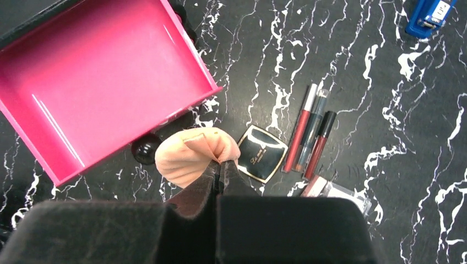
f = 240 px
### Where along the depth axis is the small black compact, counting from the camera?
34.7 cm

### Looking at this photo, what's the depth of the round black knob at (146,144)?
24.5 cm

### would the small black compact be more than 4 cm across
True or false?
true

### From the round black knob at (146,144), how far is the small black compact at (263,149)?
16.7 cm

